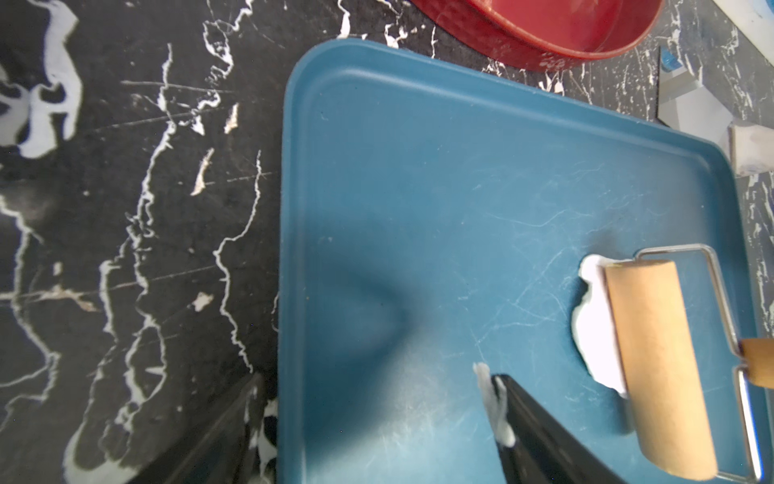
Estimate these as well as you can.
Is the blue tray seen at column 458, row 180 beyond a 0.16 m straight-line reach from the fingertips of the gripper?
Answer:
no
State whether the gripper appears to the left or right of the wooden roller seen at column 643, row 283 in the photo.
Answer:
left
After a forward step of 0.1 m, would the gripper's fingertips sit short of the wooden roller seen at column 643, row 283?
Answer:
no
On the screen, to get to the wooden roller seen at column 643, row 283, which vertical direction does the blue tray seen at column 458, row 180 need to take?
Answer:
down
